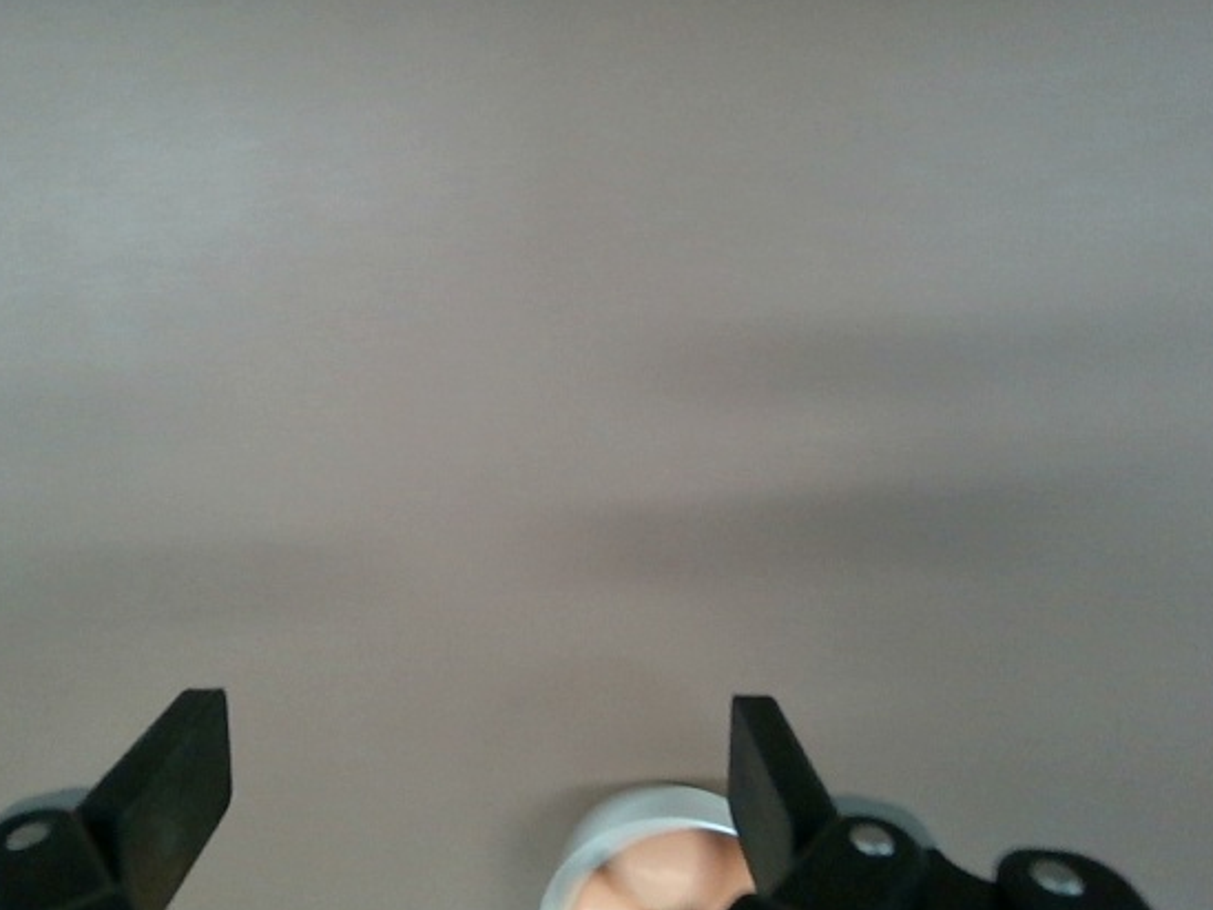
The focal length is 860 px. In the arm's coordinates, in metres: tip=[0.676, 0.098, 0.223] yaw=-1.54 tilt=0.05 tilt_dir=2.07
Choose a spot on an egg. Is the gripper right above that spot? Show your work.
Egg: at (667, 873)
Spot straight below the gripper: (537, 465)
Offset right in the picture ≈ 0.055 m
Offset up in the picture ≈ -0.168 m
Picture right, in the arm's axes = (cos(yaw), sin(yaw)) = (cos(-1.54), sin(-1.54)) = (0.031, -1.000)
Picture up, in the arm's axes = (-sin(yaw), cos(yaw)) = (1.000, 0.031)
Move = offset right × picture right + offset up × picture up = 0.055 × (0.031, -1.000) + (-0.168) × (1.000, 0.031) = (-0.166, -0.060) m
New position = tip + move = (0.676, 0.098) + (-0.166, -0.060) = (0.510, 0.038) m
Distance to move = √((-0.166)² + (-0.060)²) = 0.177 m
Lined up (within 0.02 m)? 0.177 ≥ 0.02, so no
